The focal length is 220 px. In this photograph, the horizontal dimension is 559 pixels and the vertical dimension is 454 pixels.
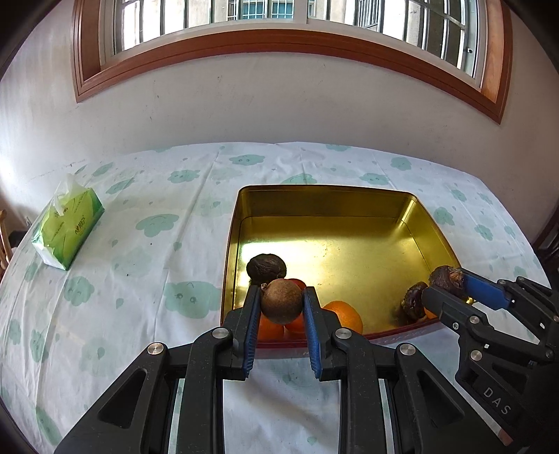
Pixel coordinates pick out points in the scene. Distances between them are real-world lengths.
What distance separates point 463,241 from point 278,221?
31.1 centimetres

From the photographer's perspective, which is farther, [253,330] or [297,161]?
[297,161]

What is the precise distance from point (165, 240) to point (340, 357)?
0.825ft

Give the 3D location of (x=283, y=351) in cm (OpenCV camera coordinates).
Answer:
(0.2, 9.9, 16.6)

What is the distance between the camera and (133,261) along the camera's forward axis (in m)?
0.222

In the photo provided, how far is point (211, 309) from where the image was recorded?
7.52 inches

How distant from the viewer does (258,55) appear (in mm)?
395

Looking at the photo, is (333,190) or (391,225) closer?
(333,190)

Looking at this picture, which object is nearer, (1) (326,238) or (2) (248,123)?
(1) (326,238)

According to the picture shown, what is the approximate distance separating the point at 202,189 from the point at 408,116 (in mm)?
600

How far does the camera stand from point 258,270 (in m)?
0.191

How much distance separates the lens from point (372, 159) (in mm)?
424

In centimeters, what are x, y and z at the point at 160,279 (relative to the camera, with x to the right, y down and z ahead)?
(-13.3, 4.8, 20.7)

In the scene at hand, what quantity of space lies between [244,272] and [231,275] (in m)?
0.032

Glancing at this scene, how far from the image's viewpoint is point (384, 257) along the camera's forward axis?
241 millimetres

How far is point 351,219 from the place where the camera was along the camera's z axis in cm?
28.4

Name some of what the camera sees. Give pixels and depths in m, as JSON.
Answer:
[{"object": "square metal tin", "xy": [328, 206], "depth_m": 0.273}, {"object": "table", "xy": [146, 223], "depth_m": 0.268}, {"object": "dark shrivelled fruit", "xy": [412, 304], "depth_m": 0.173}]

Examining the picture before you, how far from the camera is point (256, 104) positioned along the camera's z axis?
0.493 m
